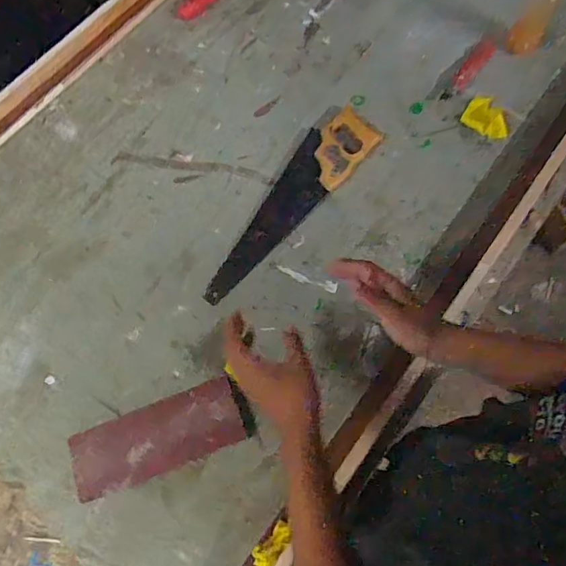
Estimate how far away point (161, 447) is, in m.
0.674
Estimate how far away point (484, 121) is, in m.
0.864
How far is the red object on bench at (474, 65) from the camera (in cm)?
90.6
